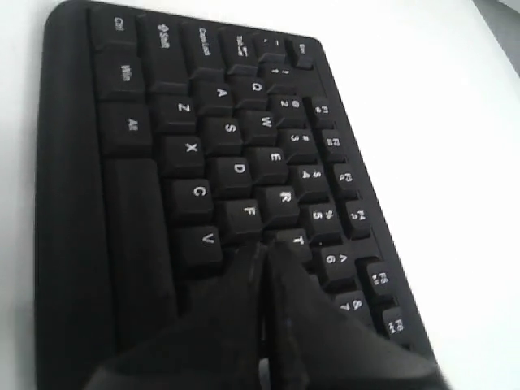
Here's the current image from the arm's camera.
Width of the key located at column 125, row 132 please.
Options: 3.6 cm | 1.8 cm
1.8 cm
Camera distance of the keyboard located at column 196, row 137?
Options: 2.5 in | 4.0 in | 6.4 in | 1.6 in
6.4 in
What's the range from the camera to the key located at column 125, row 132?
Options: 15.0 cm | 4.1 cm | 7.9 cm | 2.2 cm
15.0 cm
